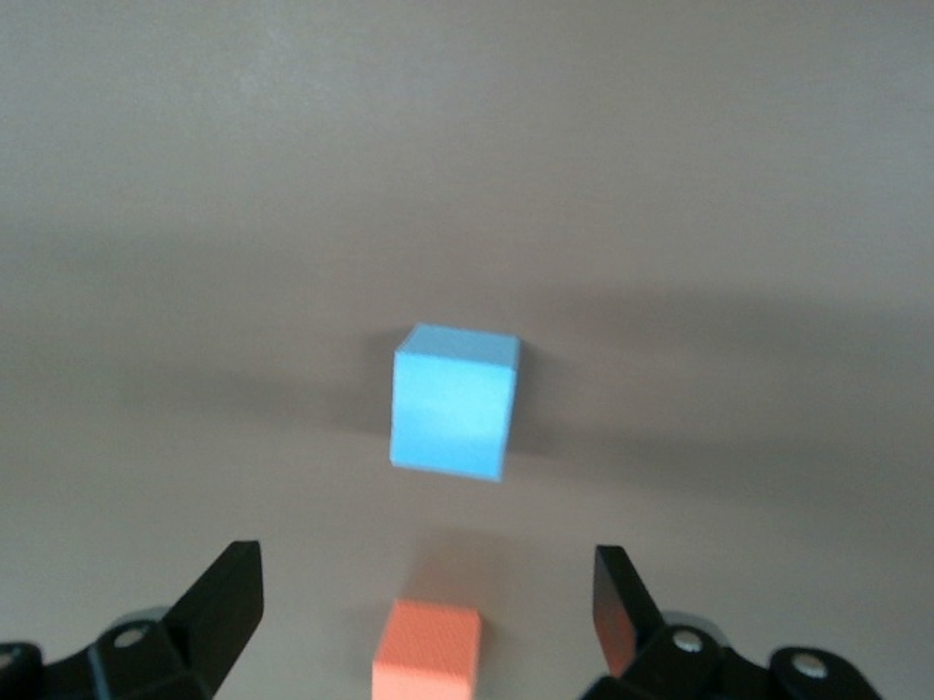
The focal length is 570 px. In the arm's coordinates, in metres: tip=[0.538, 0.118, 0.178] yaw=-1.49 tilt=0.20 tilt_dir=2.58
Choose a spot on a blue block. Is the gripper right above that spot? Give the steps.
Blue block: pixel (456, 372)
Where the gripper would land: (476, 403)
Offset right in the image ≈ -0.011 m
Offset up in the image ≈ 0.016 m
Image right, in the arm's axes = (cos(yaw), sin(yaw)) = (cos(-1.49), sin(-1.49)) = (0.081, -0.997)
Image up, in the arm's axes = (-sin(yaw), cos(yaw)) = (0.997, 0.081)
Move = offset right × image right + offset up × image up = -0.011 × (0.081, -0.997) + 0.016 × (0.997, 0.081) = (0.015, 0.012) m
Goal = tip + move = (0.538, 0.118) + (0.015, 0.012) = (0.553, 0.130) m
Distance to move = √(0.015² + 0.012²) = 0.019 m
Lined up (within 0.02 m)? 0.019 < 0.02, so yes
